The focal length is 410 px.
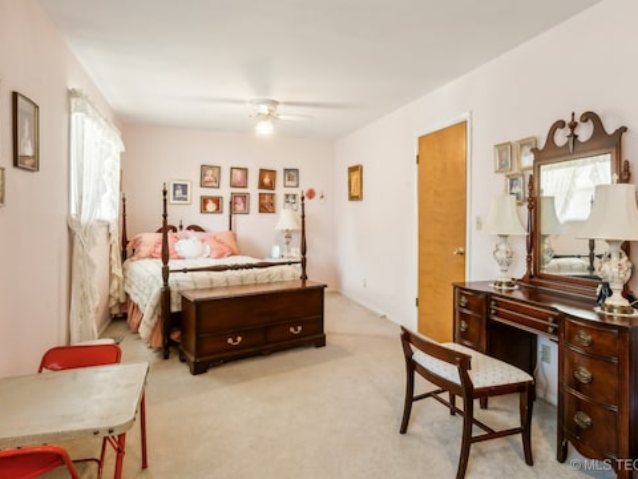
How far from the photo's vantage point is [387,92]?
398cm

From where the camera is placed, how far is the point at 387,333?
14.2 feet

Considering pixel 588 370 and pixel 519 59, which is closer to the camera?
pixel 588 370

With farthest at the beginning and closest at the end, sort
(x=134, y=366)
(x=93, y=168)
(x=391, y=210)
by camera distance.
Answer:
1. (x=391, y=210)
2. (x=93, y=168)
3. (x=134, y=366)

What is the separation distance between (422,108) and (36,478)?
397cm

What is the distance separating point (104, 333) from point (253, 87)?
116 inches

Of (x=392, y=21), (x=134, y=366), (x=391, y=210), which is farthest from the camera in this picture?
(x=391, y=210)

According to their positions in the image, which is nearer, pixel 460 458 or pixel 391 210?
pixel 460 458

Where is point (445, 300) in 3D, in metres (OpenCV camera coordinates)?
(1.21, 0.58, 3.82)

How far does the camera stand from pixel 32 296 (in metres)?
2.37

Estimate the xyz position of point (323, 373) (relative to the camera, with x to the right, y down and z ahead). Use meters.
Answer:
(0.05, 1.07, 3.28)

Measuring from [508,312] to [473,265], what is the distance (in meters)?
1.02

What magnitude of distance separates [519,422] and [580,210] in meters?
1.34

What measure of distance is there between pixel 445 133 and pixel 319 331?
220 centimetres

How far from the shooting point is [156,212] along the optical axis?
18.7 feet

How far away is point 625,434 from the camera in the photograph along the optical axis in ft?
5.48

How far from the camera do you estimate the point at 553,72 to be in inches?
101

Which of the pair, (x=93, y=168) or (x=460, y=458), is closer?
(x=460, y=458)

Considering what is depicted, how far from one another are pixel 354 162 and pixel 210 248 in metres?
2.27

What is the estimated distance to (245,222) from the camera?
611 centimetres

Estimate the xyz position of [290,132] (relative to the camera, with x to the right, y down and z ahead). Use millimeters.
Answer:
(-392, -1526, 5896)

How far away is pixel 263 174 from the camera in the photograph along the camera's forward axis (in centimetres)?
618

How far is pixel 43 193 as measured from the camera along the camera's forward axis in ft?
8.43
